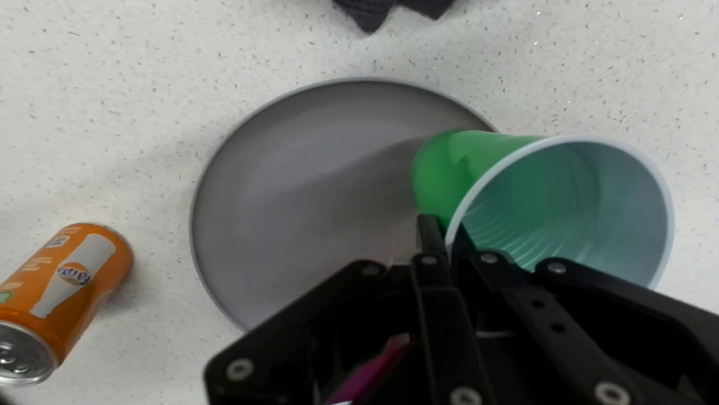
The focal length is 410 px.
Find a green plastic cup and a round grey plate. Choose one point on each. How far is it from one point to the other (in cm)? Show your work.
Green plastic cup: at (558, 196), depth ≈ 20.6 cm
Round grey plate: at (303, 206), depth ≈ 31.7 cm
Offset across the image ≈ 14.4 cm
Depth offset = 31.7 − 20.6 = 11.1 cm
Distance = √(offset across the image² + depth offset²) = √(14.4² + 11.1²) = 18.2 cm
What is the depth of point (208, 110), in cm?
28.1
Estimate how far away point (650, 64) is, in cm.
28.4
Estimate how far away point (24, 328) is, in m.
0.229
